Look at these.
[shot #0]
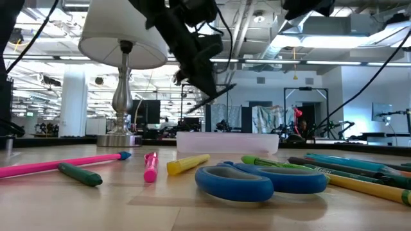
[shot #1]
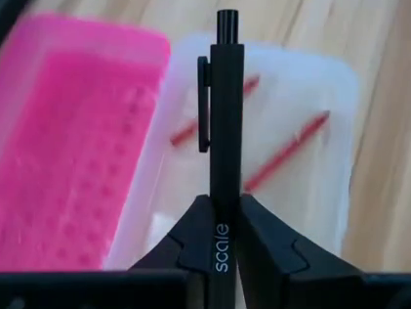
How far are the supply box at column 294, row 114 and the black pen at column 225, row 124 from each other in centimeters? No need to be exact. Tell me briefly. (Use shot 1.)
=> About 17 centimeters, straight-line.
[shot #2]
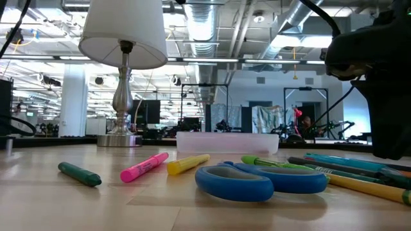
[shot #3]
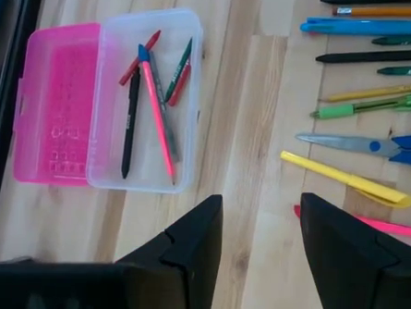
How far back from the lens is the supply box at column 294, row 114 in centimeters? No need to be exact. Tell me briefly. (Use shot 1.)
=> It's roughly 25 centimeters from the lens.
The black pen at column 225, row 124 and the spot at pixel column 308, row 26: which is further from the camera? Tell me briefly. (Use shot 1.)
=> Probably the spot at pixel column 308, row 26.
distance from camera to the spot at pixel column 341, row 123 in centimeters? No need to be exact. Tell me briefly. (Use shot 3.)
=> 30 centimeters.
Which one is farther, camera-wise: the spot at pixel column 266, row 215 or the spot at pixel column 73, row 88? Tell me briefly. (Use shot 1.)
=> The spot at pixel column 73, row 88 is farther.
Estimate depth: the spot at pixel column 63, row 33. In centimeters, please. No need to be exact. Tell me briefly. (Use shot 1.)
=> It's 27 centimeters away.
